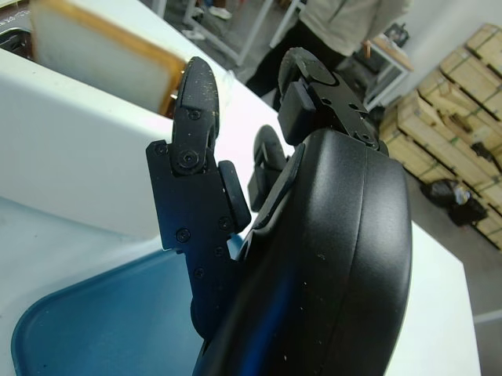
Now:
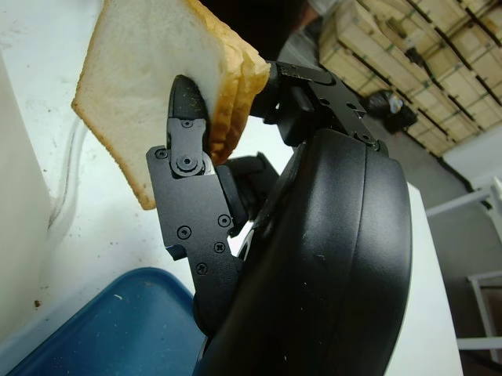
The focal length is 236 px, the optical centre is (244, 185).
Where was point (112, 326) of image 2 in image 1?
hidden
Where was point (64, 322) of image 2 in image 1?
hidden
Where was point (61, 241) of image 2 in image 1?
hidden
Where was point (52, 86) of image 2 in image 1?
hidden
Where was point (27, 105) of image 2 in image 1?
hidden
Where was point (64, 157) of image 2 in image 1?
hidden
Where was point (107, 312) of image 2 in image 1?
hidden
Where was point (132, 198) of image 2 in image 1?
hidden
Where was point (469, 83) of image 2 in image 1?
out of view
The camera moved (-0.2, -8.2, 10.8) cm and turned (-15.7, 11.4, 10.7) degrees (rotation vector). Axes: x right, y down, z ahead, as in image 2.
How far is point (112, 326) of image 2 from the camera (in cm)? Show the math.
In image 1: hidden, so can't triangulate
Depth ≈ 17.8 cm
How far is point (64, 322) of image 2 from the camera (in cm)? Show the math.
In image 1: hidden, so can't triangulate
Depth ≈ 16.8 cm
